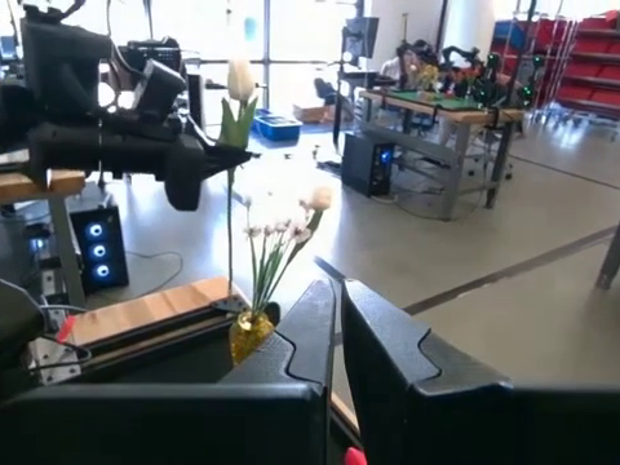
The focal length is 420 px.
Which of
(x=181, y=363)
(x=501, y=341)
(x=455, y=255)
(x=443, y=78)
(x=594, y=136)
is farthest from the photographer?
(x=594, y=136)

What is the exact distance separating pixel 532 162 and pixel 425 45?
2085 mm

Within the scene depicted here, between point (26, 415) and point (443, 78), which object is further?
point (443, 78)

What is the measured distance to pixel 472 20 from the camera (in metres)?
4.075

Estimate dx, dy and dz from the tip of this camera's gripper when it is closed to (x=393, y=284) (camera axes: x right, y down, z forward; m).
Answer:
(0.480, 0.288, 2.370)

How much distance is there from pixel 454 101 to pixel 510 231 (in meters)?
1.101

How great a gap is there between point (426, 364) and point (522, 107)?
3854mm

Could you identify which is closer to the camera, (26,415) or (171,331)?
(26,415)

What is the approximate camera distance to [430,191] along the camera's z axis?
3767mm

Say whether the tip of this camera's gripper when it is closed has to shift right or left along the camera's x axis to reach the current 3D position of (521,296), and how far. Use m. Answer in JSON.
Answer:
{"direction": "right", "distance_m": 1.208}

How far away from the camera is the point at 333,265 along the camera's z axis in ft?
8.698

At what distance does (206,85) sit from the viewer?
3961 mm

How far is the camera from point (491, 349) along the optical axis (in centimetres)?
201.0

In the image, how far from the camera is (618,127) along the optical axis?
19.745 ft

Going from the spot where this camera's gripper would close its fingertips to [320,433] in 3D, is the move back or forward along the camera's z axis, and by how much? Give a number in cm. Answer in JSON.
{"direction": "back", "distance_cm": 7.4}

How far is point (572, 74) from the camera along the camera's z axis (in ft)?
20.376

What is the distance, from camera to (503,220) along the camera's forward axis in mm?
3363

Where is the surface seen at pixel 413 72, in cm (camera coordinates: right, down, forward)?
(90.1, -138.2, 362.5)

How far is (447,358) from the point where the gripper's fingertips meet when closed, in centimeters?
4.5

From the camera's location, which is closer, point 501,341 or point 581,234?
point 501,341

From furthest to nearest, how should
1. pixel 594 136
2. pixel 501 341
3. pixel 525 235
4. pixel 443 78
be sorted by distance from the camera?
pixel 594 136 > pixel 443 78 > pixel 525 235 > pixel 501 341

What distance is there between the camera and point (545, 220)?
3.391 metres

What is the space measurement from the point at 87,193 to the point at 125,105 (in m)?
2.071

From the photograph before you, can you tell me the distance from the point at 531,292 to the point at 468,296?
39.7cm

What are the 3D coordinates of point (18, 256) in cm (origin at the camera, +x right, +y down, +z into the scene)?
(-161.0, 13.2, 228.6)

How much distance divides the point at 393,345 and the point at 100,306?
229.2 cm

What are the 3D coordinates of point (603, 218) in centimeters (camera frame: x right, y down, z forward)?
(242.0, -11.2, 345.4)
